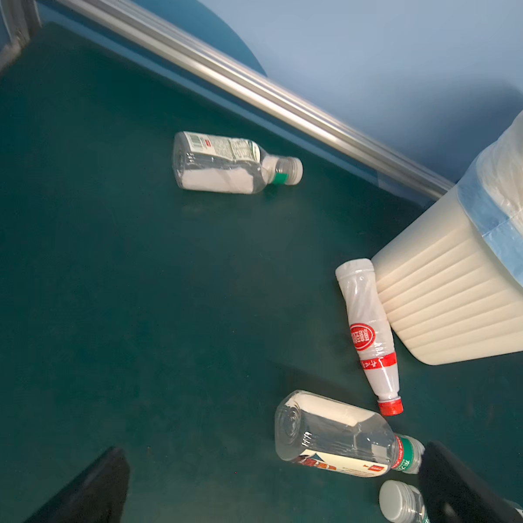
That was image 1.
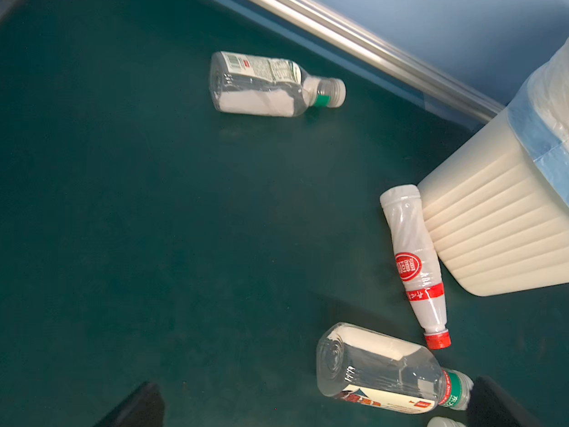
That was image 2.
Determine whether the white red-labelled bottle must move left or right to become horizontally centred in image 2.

left

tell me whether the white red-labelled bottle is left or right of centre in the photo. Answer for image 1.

right

